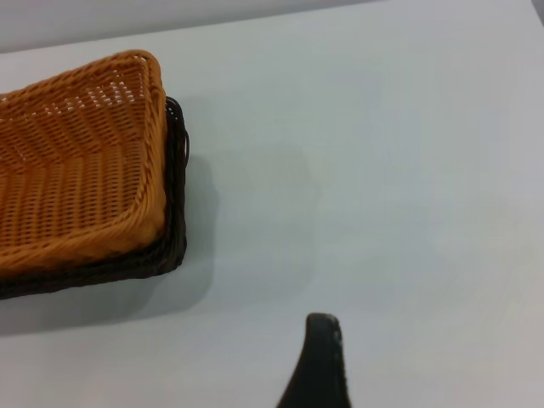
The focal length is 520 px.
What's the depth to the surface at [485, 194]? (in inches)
Around 20.7 inches.

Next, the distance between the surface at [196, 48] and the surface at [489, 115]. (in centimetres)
Around 37.5 centimetres.

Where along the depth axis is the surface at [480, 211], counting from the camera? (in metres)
Around 0.517 metres.

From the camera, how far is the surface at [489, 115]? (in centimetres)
Around 57.5 centimetres.

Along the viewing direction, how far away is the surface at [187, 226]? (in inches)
Around 21.8 inches.

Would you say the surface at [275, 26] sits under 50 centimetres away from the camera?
No.

